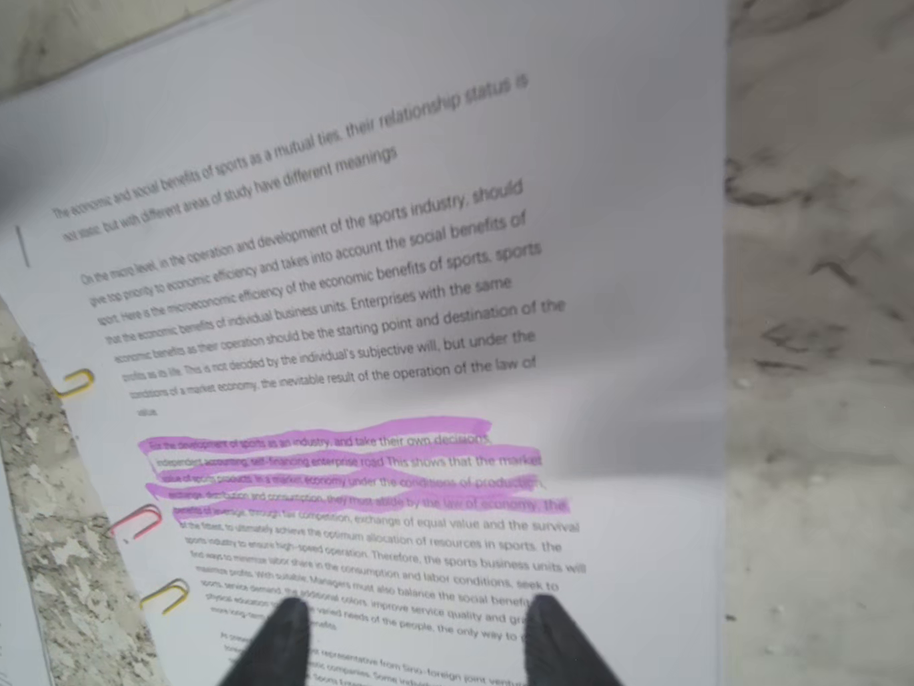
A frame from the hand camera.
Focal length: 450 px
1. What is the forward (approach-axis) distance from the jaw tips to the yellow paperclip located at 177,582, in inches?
2.6 inches.
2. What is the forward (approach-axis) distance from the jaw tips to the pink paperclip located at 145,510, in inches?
2.8 inches.
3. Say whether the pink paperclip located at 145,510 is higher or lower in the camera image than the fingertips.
Higher.
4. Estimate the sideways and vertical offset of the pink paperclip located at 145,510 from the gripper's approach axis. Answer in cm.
10.3 centimeters to the left, 3.6 centimeters down.
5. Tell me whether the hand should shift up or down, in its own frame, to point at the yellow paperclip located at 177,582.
Down.
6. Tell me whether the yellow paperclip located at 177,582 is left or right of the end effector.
Left.
